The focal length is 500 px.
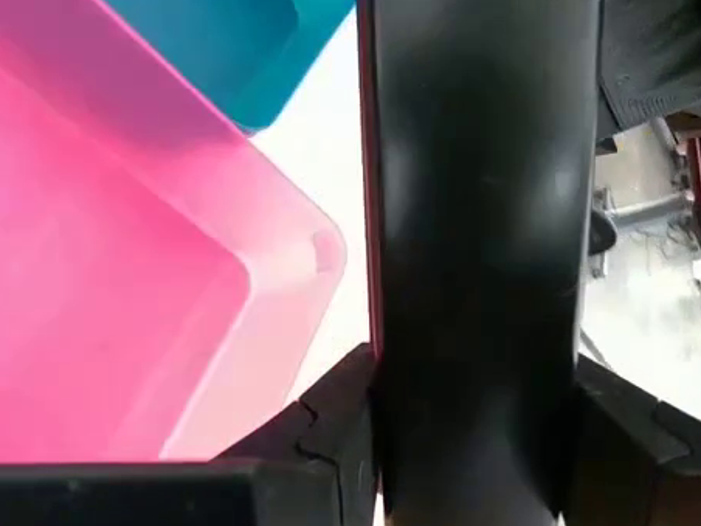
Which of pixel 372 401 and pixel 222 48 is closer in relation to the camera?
pixel 372 401

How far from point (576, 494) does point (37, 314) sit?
205mm

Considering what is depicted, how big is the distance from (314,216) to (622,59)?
170mm

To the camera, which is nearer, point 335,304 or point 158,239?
point 158,239

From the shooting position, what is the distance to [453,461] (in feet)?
0.251

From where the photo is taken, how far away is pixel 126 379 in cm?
22.3

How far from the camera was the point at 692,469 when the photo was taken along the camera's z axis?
51 mm

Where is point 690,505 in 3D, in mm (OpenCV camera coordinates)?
(36, 25, 48)

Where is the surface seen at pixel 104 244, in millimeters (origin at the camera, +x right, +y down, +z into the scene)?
(-105, -8, 229)

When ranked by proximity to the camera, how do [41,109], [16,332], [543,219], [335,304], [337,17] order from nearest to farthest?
[543,219] < [16,332] < [41,109] < [335,304] < [337,17]

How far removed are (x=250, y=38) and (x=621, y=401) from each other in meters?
0.301

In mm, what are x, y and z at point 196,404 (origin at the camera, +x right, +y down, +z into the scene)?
(-70, 65, 239)

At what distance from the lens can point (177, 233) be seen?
25.2cm

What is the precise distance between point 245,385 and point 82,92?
0.151 meters

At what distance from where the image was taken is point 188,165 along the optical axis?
0.251 meters

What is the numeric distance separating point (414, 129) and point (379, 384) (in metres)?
0.040

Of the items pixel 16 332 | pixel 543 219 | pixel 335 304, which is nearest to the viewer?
pixel 543 219

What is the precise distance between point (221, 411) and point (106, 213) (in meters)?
0.103

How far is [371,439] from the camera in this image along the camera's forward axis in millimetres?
77

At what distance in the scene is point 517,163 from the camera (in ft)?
0.210

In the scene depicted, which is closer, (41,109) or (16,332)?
(16,332)

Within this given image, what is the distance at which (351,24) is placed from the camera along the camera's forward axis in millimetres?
369

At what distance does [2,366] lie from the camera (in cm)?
19.8
